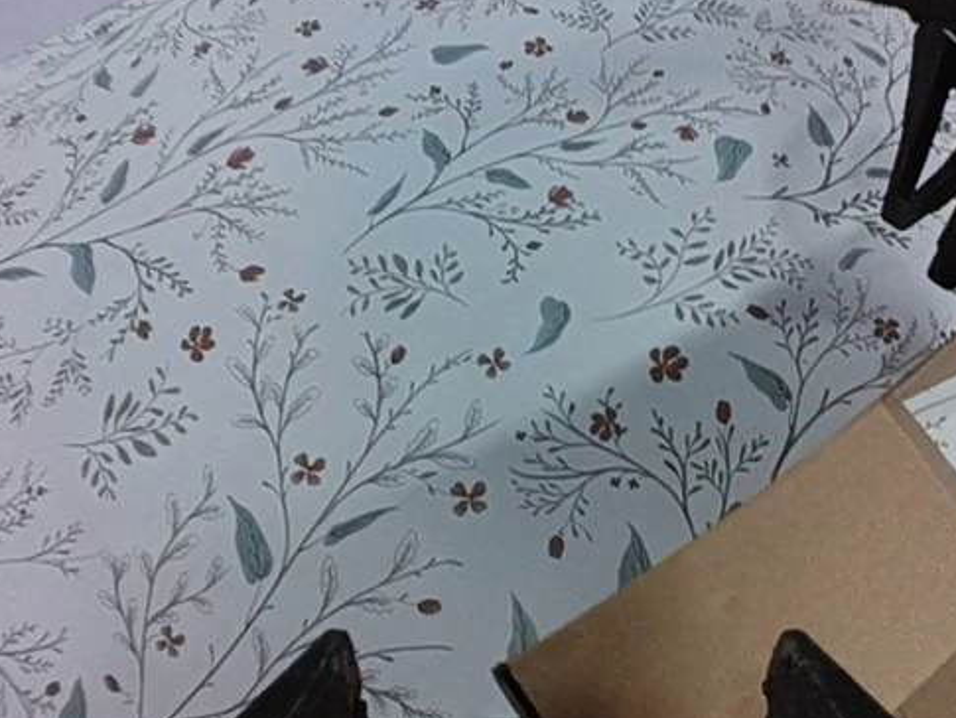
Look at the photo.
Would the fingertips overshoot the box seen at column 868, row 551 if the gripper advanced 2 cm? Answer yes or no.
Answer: no
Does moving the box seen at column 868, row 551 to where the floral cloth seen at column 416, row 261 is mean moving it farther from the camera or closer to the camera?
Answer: farther
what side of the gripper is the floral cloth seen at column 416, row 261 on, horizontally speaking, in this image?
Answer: left
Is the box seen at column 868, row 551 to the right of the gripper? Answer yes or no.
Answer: yes
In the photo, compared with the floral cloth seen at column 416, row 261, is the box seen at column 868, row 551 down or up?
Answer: down
